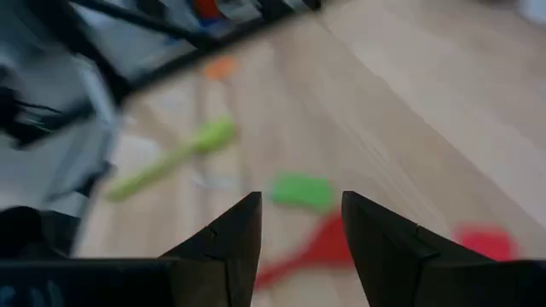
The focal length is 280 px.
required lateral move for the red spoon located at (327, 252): right
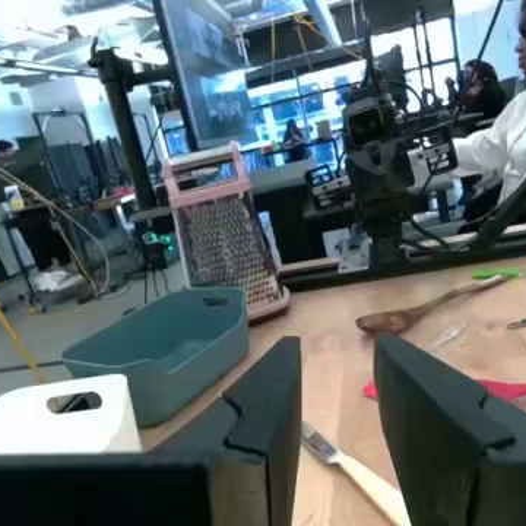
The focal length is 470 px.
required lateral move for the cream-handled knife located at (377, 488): right
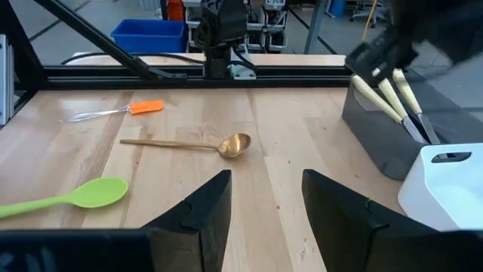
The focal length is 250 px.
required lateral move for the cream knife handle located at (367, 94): right
